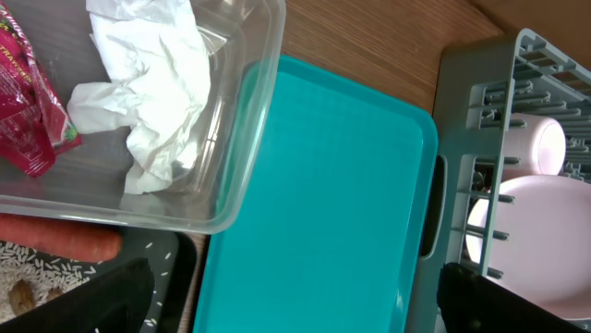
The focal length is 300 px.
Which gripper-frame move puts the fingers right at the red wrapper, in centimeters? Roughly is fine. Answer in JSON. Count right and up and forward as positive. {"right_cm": -19, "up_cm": 0, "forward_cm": 13}
